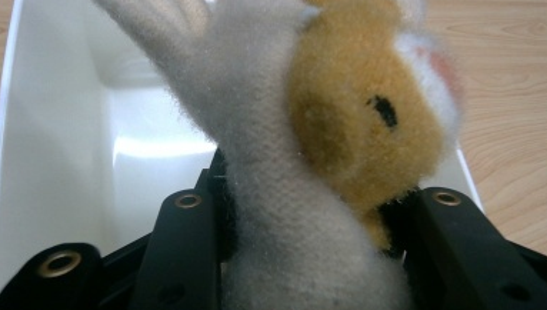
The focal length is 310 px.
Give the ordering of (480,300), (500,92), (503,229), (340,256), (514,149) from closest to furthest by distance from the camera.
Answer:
(480,300) < (340,256) < (503,229) < (514,149) < (500,92)

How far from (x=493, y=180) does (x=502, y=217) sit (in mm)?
35

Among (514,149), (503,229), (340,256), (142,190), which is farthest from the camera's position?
(514,149)

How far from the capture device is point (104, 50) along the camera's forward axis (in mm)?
227

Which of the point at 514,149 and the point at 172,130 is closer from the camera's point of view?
the point at 172,130

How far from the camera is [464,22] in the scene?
1.166 feet

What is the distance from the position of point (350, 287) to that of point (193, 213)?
39 millimetres

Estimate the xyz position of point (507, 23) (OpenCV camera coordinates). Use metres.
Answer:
(0.283, -0.159, 0.371)

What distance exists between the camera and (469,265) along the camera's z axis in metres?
0.054

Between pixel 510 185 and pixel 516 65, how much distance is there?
0.153 m

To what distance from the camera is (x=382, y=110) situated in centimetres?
6.6

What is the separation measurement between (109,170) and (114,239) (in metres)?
0.047

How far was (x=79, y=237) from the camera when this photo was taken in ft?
0.585

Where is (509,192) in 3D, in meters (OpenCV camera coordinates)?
(0.221, 0.035, 0.285)

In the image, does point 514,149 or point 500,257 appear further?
point 514,149

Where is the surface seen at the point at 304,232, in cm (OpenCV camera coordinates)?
(0.7, 1.7, 6.8)

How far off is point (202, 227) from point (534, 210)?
34.1cm

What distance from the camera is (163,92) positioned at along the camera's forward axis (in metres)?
0.244

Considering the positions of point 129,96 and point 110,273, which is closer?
point 110,273

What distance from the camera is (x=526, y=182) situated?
0.963 feet

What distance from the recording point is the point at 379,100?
66mm

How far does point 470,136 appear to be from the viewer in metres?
0.299
